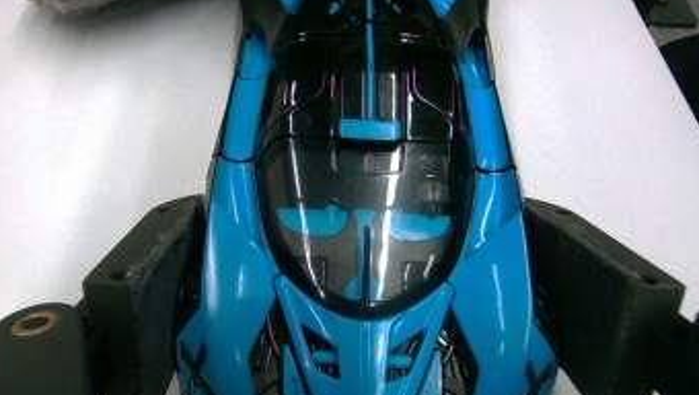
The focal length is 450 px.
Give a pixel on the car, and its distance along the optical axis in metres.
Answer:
(364, 186), 0.078 metres

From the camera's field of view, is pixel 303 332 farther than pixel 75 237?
No

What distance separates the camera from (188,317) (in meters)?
0.071

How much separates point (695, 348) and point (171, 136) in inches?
4.65

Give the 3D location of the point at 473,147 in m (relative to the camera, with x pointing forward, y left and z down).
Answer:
(0.085, -0.023, -0.009)

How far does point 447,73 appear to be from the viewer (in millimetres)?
90

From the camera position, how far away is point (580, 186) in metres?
0.123

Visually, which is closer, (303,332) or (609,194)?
(303,332)

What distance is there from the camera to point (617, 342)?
66mm

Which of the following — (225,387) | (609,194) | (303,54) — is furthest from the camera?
(609,194)

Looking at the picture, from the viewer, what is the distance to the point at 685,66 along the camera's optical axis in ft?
0.910

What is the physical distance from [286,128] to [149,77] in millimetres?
74

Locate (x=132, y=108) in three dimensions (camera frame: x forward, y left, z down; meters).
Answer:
(0.126, 0.064, -0.026)

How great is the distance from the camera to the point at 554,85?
0.140 m

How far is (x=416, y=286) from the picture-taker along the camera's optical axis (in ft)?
0.236

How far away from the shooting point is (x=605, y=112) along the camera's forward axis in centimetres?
13.6

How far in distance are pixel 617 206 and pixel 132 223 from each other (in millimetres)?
124

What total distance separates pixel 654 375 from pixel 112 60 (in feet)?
0.497
